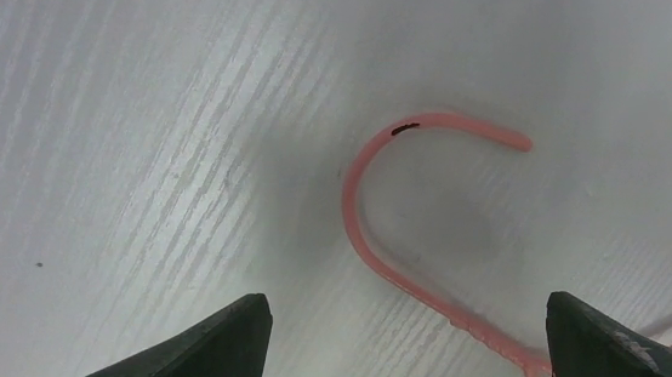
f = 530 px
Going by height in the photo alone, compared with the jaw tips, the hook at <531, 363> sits lower.
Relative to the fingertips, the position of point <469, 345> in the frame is lower.
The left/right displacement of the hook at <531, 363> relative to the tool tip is 4.2 centimetres to the right.
